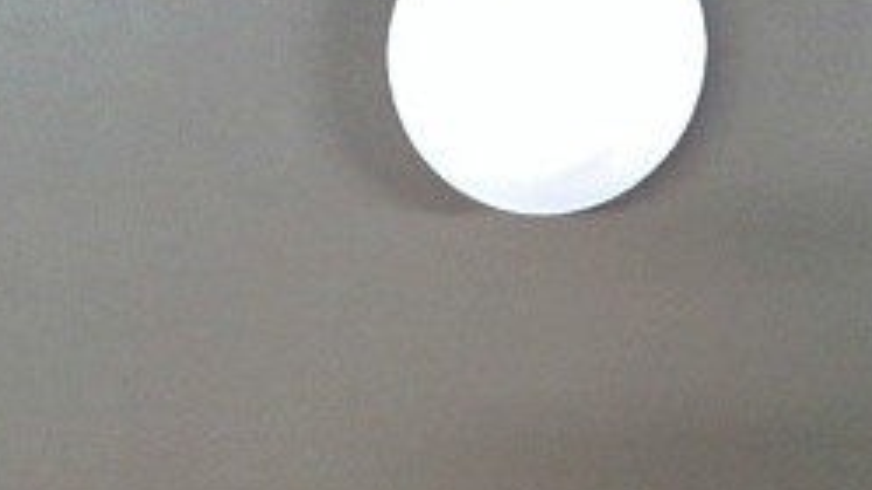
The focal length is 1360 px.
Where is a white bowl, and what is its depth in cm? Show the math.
Location: (544, 57)
Edges: (390, 50), (705, 50)
Span in the image = 705 - 390 = 315 px
Real span ≈ 12.3 cm
Depth = focal length · real span / span in the image = 1360 · 12.3 / 315 = 53.1 cm
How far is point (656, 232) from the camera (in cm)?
57.3
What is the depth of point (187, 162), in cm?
56.3
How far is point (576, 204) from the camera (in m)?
0.545
